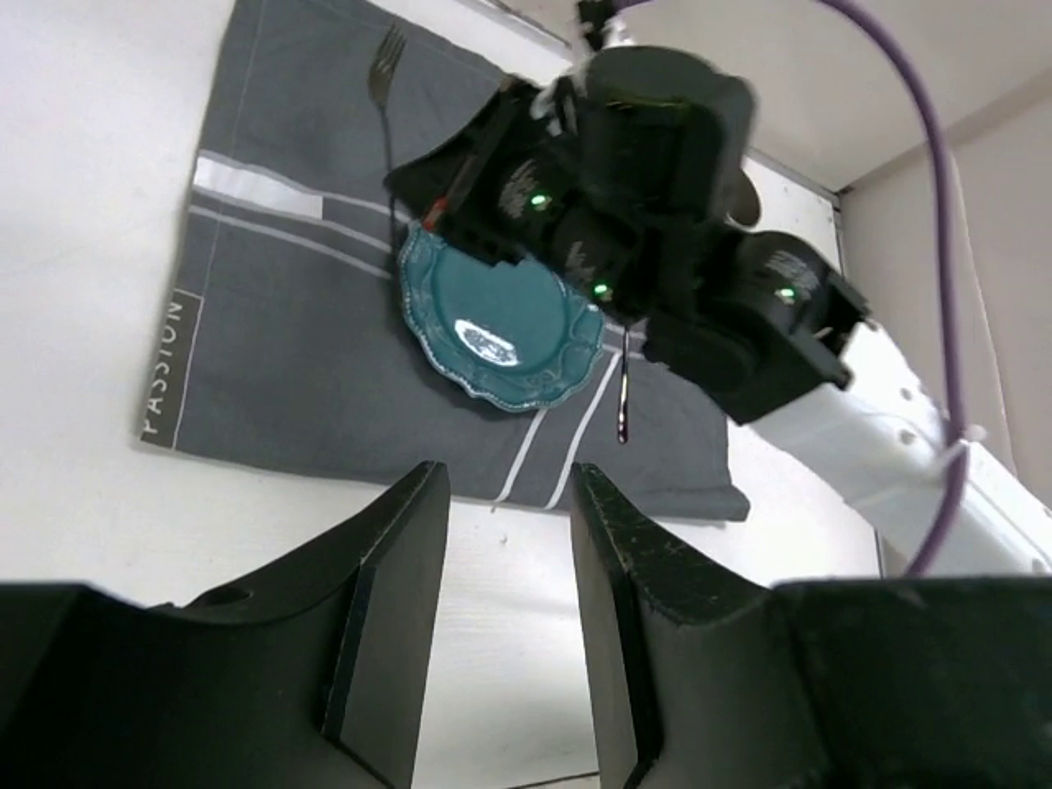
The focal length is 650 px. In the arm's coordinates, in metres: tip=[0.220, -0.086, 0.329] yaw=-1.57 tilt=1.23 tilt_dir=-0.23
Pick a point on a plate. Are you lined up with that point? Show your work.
Plate: at (502, 329)
Where the gripper would land if it went straight down: (251, 545)
Error right in the image ≈ 0.184 m
Error up in the image ≈ 0.188 m
Image right, in the arm's axes = (cos(yaw), sin(yaw)) = (cos(-1.57), sin(-1.57)) = (0.001, -1.000)
Image up, in the arm's axes = (-sin(yaw), cos(yaw)) = (1.000, 0.001)
Move = error right × image right + error up × image up = 0.184 × (0.001, -1.000) + 0.188 × (1.000, 0.001) = (0.188, -0.184) m
Goal = tip + move = (0.220, -0.086) + (0.188, -0.184) = (0.408, -0.270) m
Length of the move = √(0.188² + (-0.184)²) = 0.263 m
Lined up (within 0.02 m)? 0.263 ≥ 0.02, so no
